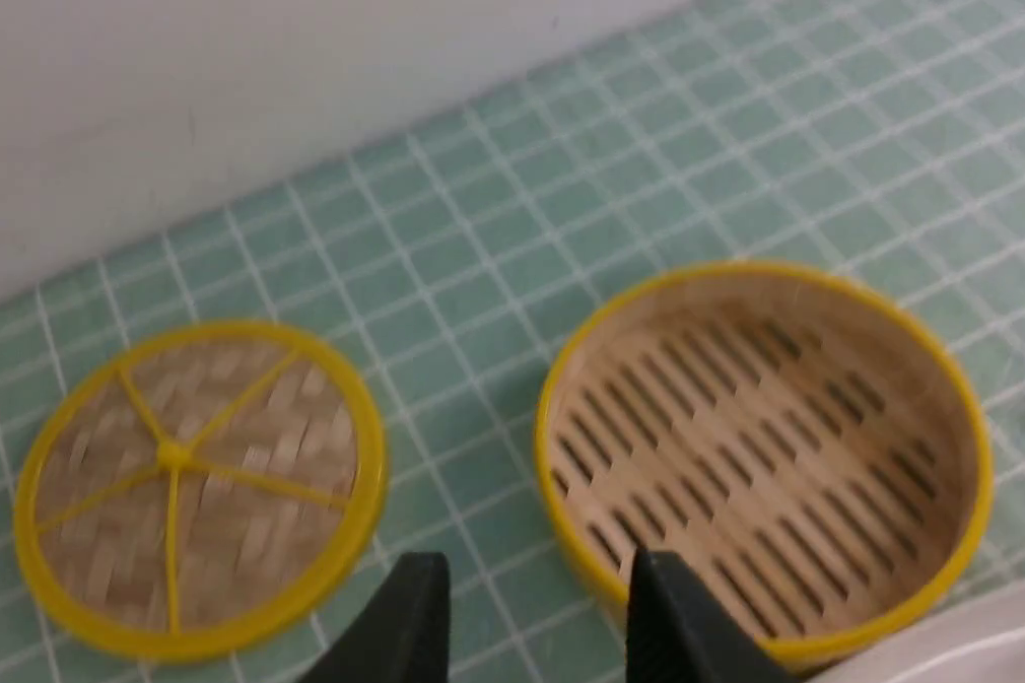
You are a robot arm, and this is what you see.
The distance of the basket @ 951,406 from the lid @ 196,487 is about 40.9 cm.
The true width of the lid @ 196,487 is 22.2 cm.
